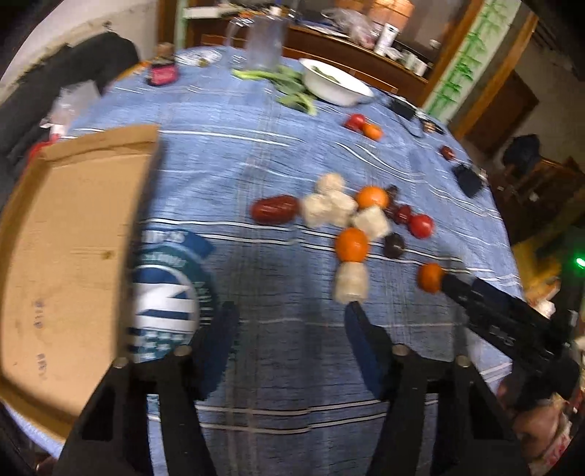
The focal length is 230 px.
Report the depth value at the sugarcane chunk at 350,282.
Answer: Roughly 0.172m from the viewpoint.
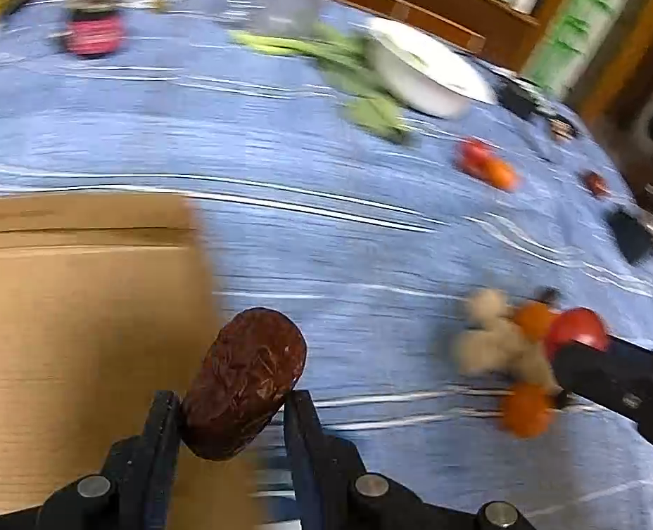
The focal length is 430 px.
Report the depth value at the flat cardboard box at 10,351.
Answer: Roughly 0.163m from the viewpoint.
